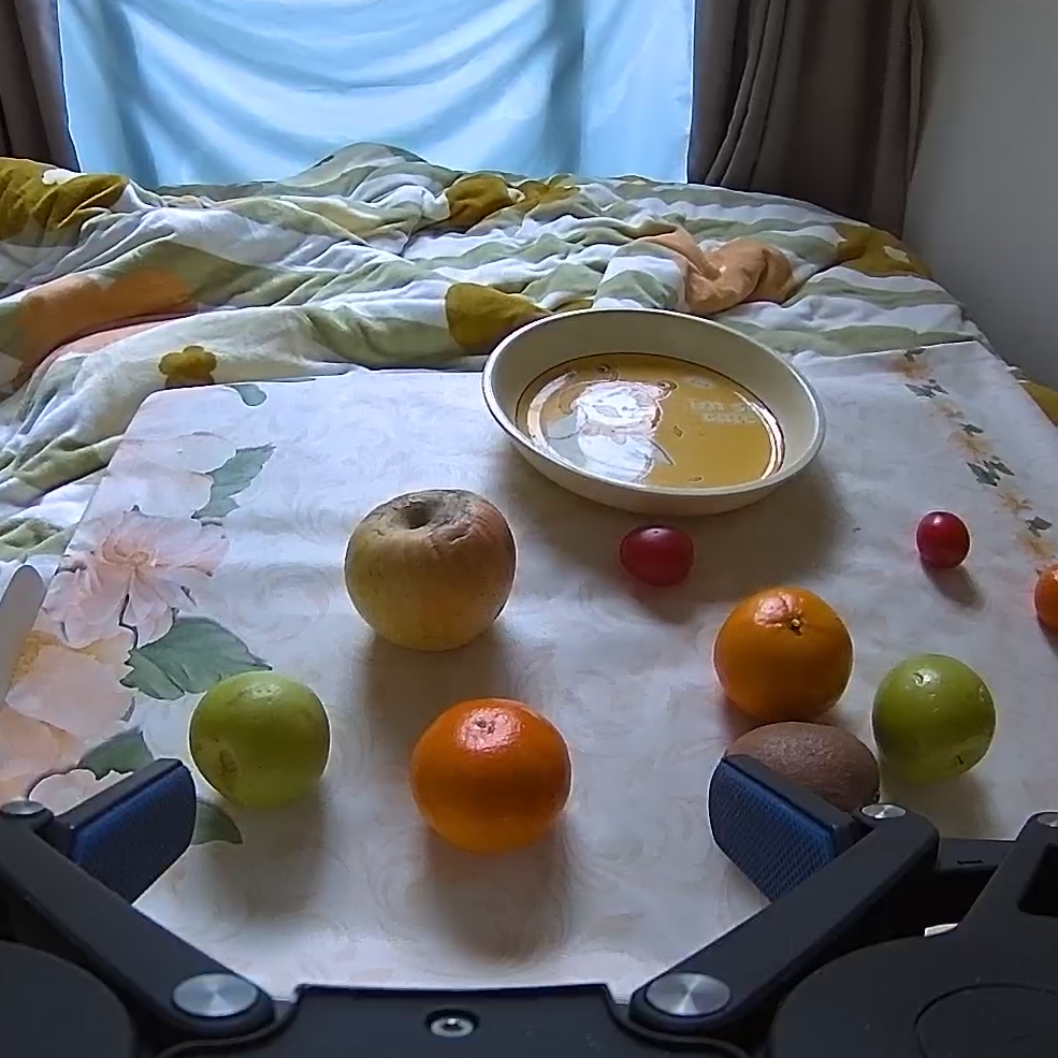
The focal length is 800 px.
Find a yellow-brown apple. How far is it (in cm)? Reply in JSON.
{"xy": [432, 569], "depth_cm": 30.8}
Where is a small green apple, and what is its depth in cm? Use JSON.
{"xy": [260, 738], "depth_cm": 27.0}
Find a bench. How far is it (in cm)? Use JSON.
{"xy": [623, 895], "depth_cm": 26.4}
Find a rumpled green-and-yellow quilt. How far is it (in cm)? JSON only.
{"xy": [44, 348], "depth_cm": 88.2}
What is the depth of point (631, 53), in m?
1.323
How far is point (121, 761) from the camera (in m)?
0.309
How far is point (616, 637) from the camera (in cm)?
34.8
